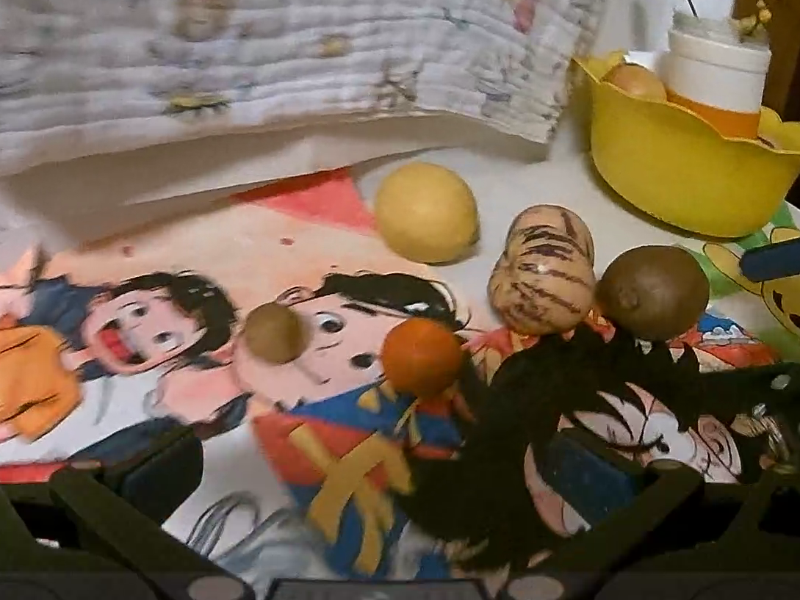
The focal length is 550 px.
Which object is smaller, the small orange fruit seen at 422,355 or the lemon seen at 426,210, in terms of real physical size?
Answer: the small orange fruit
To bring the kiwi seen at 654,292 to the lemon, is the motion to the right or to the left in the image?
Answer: left
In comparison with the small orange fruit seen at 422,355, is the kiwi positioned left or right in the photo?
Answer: right
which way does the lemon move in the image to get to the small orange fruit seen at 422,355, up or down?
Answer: down
